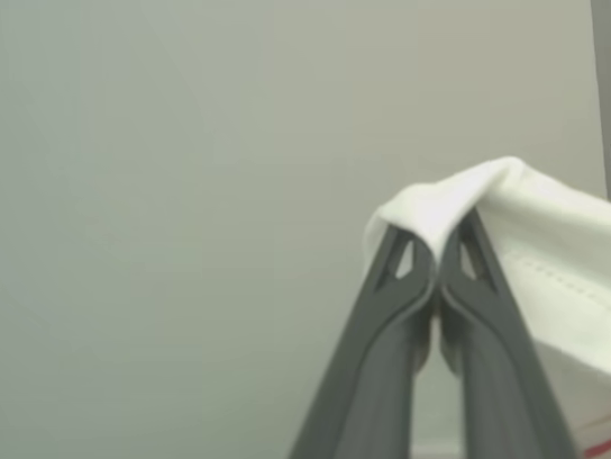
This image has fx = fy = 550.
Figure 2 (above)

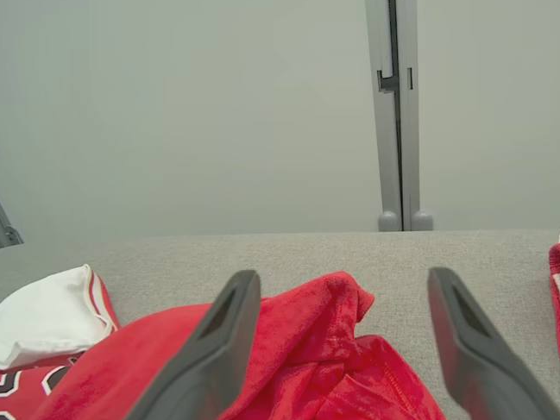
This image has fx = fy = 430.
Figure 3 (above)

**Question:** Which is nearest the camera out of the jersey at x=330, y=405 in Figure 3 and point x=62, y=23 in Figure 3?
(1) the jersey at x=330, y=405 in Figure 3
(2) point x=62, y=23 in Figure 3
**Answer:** 1

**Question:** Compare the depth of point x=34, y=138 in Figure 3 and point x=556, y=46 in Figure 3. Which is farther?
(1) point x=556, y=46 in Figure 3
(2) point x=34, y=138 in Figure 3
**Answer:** 2

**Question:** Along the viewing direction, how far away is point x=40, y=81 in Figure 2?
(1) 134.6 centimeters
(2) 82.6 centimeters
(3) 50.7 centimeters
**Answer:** 3

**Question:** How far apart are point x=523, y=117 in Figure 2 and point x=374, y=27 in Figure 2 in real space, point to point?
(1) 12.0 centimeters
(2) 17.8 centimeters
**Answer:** 2

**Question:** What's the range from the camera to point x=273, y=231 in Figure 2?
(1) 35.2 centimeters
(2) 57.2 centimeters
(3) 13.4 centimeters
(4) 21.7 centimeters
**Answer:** 2

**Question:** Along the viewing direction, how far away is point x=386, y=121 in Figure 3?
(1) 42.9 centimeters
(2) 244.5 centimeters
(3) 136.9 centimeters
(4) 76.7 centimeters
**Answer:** 4

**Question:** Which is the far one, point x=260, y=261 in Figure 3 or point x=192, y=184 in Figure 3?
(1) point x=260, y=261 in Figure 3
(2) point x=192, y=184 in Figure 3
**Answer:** 2

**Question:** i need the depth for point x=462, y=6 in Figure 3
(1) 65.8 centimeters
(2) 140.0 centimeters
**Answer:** 1

